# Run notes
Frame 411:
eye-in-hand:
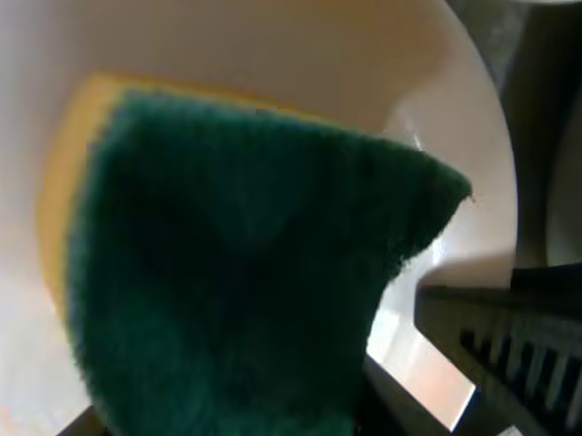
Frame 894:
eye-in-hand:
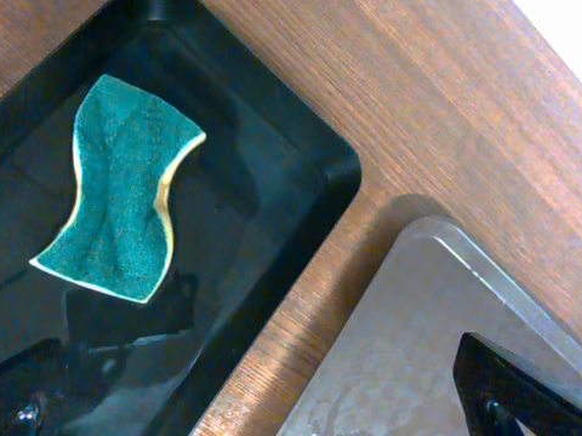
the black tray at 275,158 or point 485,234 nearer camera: the black tray at 275,158
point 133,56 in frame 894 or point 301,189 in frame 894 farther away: point 301,189 in frame 894
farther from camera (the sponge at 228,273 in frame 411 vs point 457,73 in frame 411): point 457,73 in frame 411
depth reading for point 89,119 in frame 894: 212 mm
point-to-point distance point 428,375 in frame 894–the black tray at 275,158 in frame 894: 215 mm
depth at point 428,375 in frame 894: 326 mm
